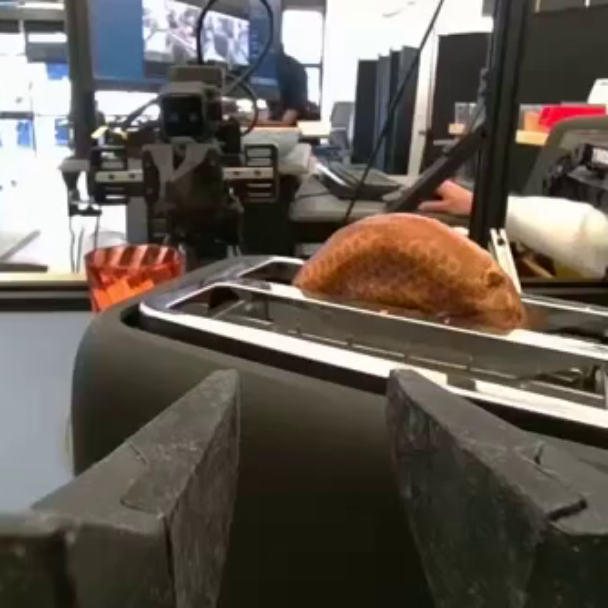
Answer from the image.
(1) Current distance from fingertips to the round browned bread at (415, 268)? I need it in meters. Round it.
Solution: 0.12 metres, roughly.
